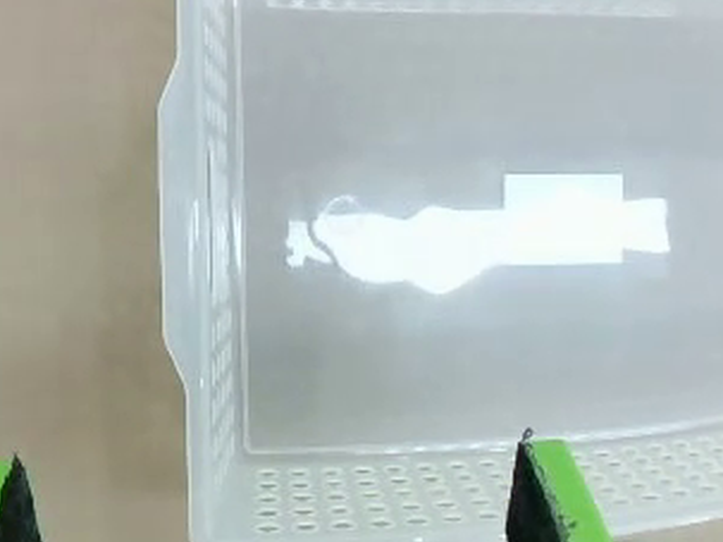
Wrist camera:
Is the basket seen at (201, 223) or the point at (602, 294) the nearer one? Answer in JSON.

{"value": "basket seen at (201, 223)"}

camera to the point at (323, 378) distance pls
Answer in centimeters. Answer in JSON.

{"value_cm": 33.0}

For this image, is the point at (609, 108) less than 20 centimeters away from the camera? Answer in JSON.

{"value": false}

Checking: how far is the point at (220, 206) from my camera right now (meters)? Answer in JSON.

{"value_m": 0.315}

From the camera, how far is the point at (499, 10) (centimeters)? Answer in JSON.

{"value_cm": 32.8}

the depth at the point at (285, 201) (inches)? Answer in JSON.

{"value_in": 12.7}

